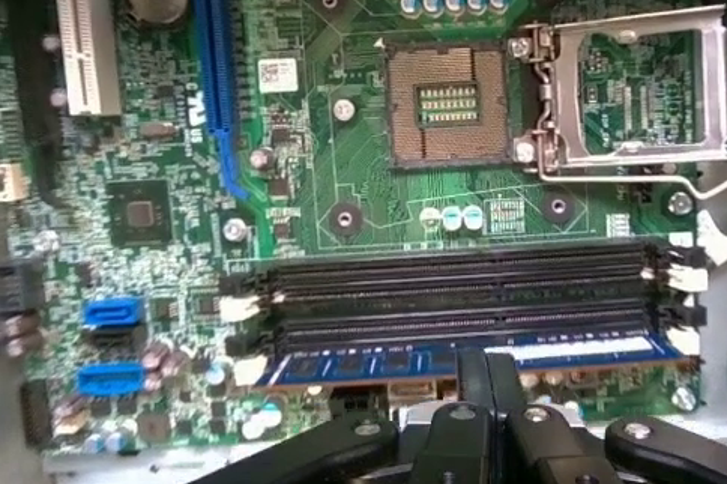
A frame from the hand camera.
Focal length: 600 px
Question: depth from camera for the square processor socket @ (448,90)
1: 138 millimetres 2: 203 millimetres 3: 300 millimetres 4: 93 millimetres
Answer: 2

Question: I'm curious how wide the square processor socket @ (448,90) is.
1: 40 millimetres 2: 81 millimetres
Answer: 1

